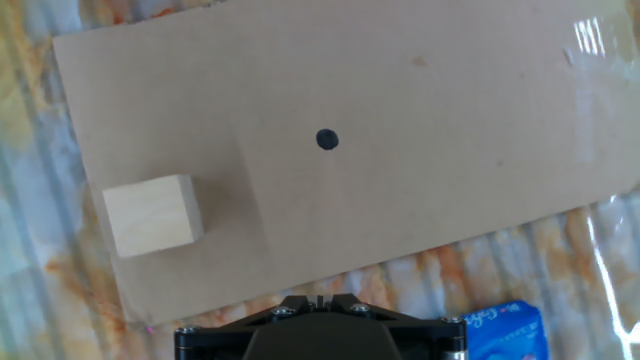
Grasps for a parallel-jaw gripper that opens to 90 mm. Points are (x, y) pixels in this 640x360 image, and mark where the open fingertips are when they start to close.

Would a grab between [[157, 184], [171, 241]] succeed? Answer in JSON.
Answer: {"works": false, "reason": "too_narrow"}

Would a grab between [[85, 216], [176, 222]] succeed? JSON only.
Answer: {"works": false, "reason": "finger_hits_object"}

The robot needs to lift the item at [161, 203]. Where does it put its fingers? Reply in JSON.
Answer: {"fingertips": [[144, 262], [170, 165]]}

